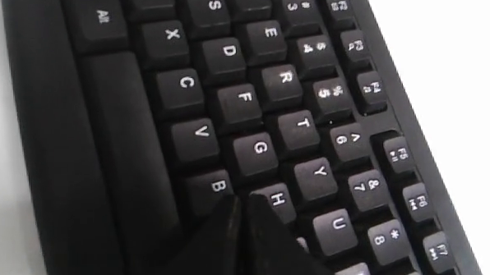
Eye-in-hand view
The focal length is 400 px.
how to center the jaws on the keyboard @ x=186, y=79? left or right, up or down, how much

It needs 19 mm left and 42 mm up.

What's the along-axis gap between the gripper tips and the keyboard @ x=186, y=79?

38 mm from the fingertips.

